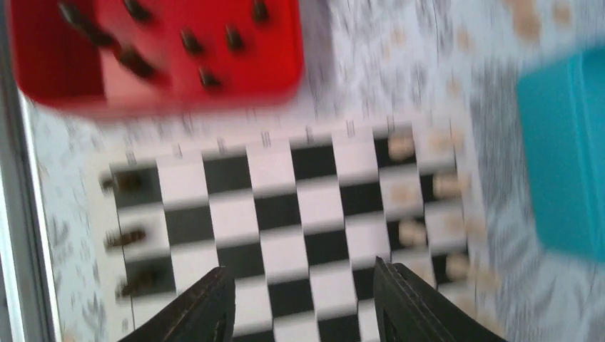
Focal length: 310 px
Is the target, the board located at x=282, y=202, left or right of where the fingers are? Left.
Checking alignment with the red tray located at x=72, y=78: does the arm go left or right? Left.
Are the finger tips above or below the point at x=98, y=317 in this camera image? Above.
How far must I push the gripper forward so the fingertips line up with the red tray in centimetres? 17.7cm.
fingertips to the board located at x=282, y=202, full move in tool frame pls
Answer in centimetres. Left 2.4cm / down 6.3cm / forward 15.5cm.
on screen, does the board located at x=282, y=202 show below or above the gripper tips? Above.
